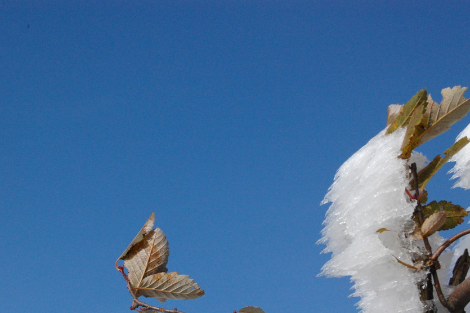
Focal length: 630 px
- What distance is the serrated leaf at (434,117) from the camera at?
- approx. 17.9 in
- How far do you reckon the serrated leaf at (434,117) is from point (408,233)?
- approx. 3.4 in
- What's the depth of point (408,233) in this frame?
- approx. 17.2 in
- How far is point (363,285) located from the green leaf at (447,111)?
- approx. 5.5 in
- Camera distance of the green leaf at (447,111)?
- approx. 17.8 in
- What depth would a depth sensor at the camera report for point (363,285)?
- approx. 17.8 in
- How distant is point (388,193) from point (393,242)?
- approx. 1.4 in
